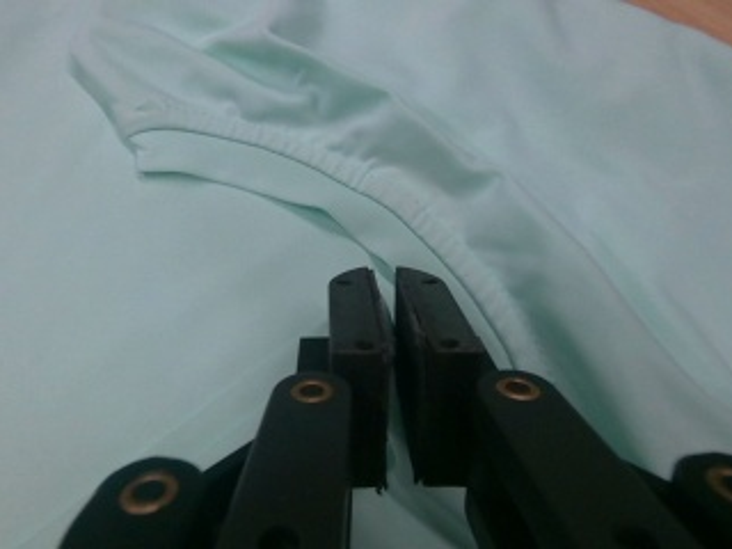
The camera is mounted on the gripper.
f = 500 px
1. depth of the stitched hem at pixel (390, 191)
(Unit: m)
0.122m.
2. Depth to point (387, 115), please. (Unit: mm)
133mm.
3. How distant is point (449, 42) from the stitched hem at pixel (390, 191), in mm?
68mm.
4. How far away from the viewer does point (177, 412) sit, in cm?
8.7cm.
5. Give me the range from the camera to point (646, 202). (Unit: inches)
5.1in.
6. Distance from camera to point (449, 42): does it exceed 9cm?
Yes.
